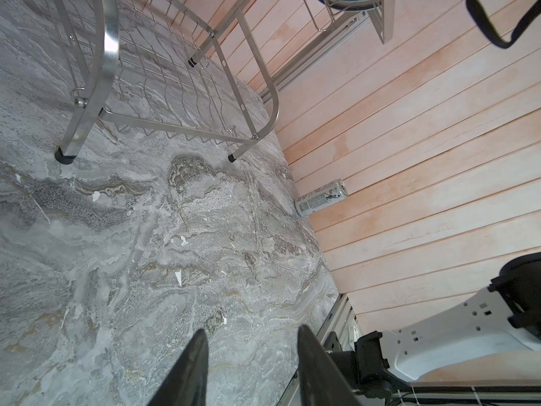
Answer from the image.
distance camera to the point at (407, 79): 70cm
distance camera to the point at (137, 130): 32cm
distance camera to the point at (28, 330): 16cm
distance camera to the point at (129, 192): 27cm
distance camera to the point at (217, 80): 60cm
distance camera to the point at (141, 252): 26cm
